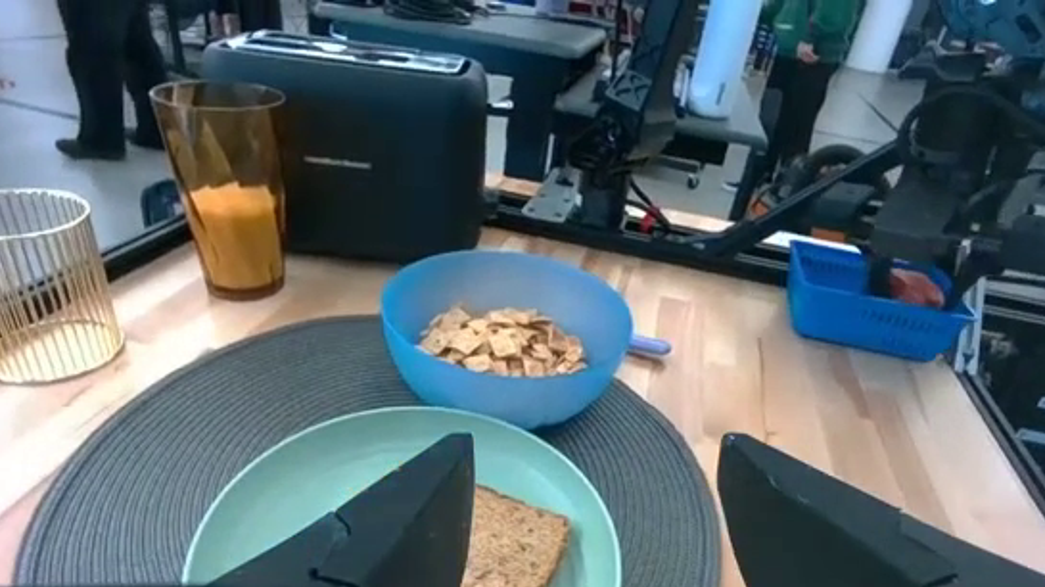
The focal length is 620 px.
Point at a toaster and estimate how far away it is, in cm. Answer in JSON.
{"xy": [371, 139], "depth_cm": 53.4}
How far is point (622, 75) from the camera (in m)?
0.62
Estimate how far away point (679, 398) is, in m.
0.48
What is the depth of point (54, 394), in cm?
39.4
